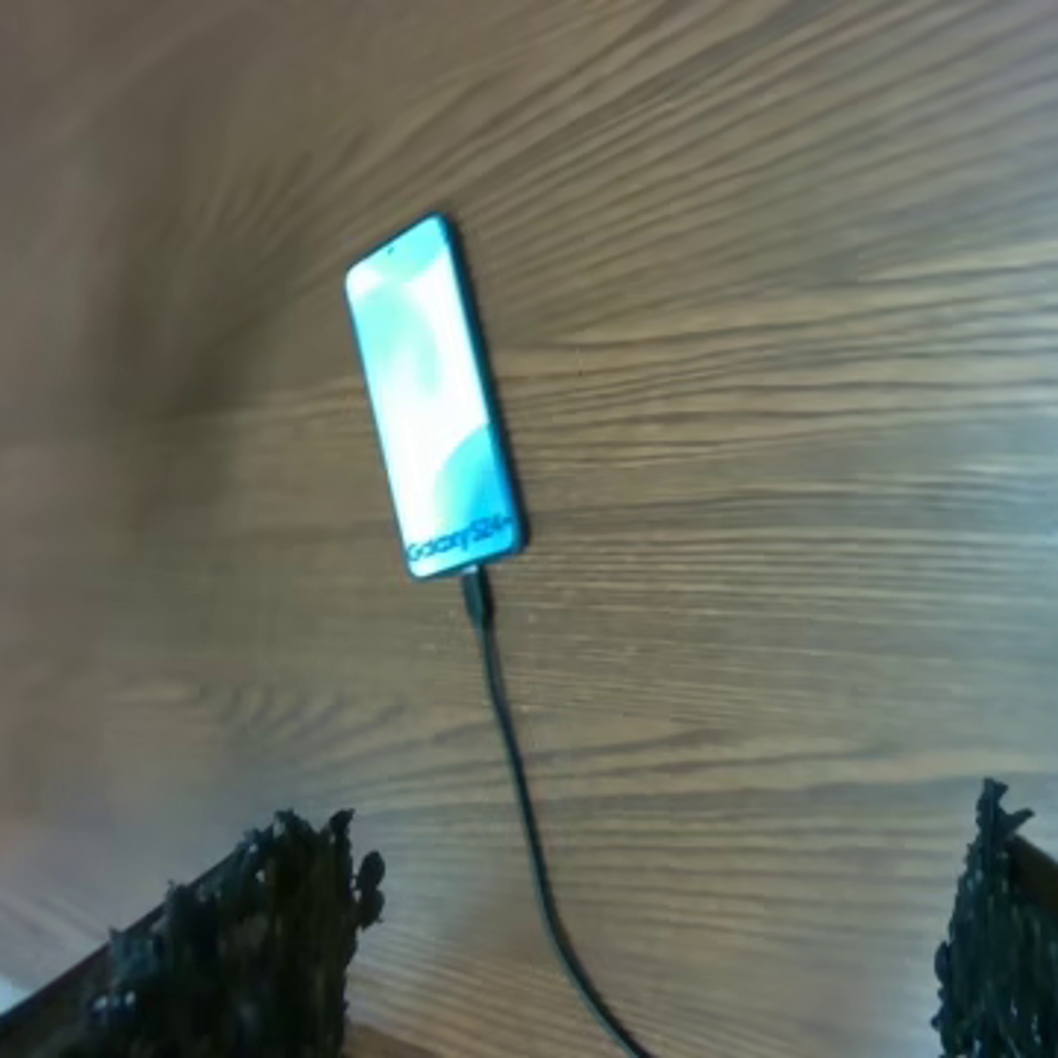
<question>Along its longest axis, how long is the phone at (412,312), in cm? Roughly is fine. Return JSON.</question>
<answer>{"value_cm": 16}</answer>
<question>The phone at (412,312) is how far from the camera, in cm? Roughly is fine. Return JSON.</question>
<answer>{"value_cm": 44}</answer>
